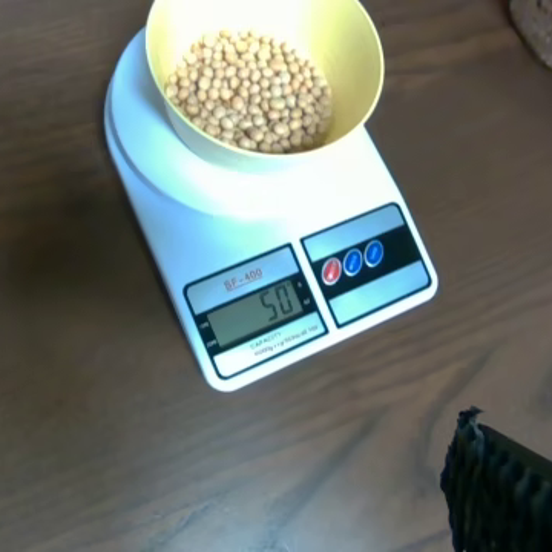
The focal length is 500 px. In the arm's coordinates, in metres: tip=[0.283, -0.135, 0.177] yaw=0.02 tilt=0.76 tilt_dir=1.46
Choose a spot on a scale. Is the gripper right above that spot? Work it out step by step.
Scale: pixel (290, 252)
Going straight down, the gripper lands at: (171, 437)
Error right in the picture ≈ 0.061 m
Error up in the picture ≈ 0.101 m
Picture right, in the arm's axes = (cos(yaw), sin(yaw)) = (cos(0.02), sin(0.02)) = (1.000, 0.020)
Picture up, in the arm's axes = (-sin(yaw), cos(yaw)) = (-0.020, 1.000)
Move = error right · picture right + error up · picture up = 0.061 · (1.000, 0.020) + 0.101 · (-0.020, 1.000) = (0.059, 0.102) m
Target = tip + move = (0.283, -0.135) + (0.059, 0.102) = (0.342, -0.033) m
Distance to move = √(0.059² + 0.102²) = 0.118 m
Lined up (within 0.02 m)? 0.118 ≥ 0.02, so no
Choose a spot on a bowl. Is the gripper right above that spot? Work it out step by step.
Bowl: pixel (327, 28)
Going straight down, the gripper lands at: (171, 437)
Error right in the picture ≈ 0.073 m
Error up in the picture ≈ 0.217 m
Picture right, in the arm's axes = (cos(yaw), sin(yaw)) = (cos(0.02), sin(0.02)) = (1.000, 0.020)
Picture up, in the arm's axes = (-sin(yaw), cos(yaw)) = (-0.020, 1.000)
Move = error right · picture right + error up · picture up = 0.073 · (1.000, 0.020) + 0.217 · (-0.020, 1.000) = (0.069, 0.218) m
Target = tip + move = (0.283, -0.135) + (0.069, 0.218) = (0.352, 0.083) m
Distance to move = √(0.069² + 0.218²) = 0.229 m
Lined up (within 0.02 m)? 0.229 ≥ 0.02, so no
